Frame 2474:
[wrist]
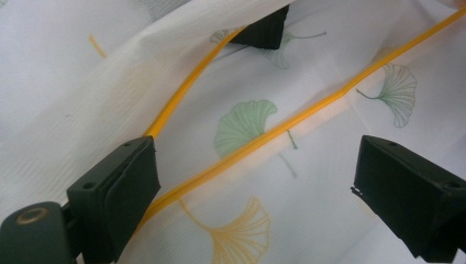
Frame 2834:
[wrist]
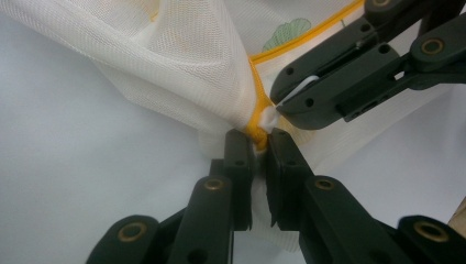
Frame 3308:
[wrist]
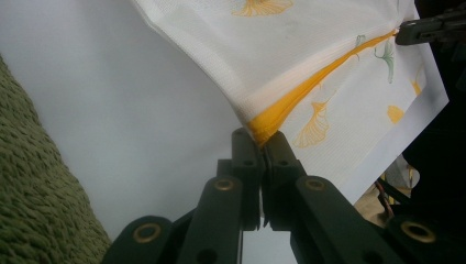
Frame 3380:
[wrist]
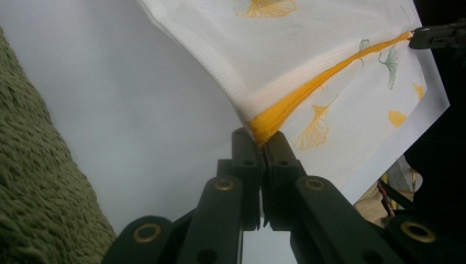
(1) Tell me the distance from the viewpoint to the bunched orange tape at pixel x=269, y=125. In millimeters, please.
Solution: about 110mm
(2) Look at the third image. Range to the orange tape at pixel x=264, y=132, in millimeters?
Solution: about 106mm
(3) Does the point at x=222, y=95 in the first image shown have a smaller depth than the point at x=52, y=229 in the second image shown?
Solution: no
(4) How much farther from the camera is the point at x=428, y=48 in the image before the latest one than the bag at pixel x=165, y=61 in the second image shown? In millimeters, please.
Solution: 287mm
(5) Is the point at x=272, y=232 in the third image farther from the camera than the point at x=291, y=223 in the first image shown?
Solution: yes
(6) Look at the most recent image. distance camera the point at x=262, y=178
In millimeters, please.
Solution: about 86mm
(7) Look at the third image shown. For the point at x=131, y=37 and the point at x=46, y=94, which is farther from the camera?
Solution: the point at x=131, y=37
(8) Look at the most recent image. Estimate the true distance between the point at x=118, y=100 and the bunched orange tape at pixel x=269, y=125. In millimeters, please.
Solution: about 110mm
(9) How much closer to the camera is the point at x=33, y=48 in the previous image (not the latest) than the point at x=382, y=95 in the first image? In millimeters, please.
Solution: 59mm
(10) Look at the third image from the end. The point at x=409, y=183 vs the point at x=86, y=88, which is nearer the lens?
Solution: the point at x=86, y=88
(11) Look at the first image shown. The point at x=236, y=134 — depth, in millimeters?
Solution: about 153mm
